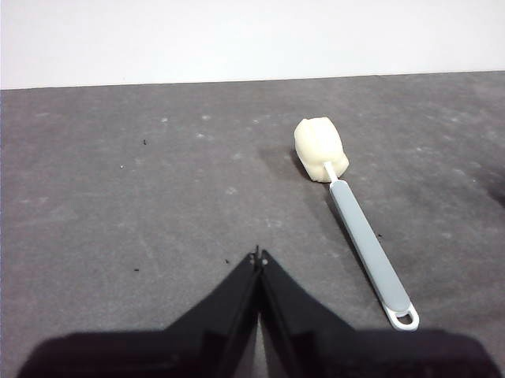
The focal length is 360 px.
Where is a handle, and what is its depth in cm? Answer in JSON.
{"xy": [397, 305], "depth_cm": 25.6}
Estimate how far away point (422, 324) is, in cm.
25.3
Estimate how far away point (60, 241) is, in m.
0.313
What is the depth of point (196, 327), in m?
0.079
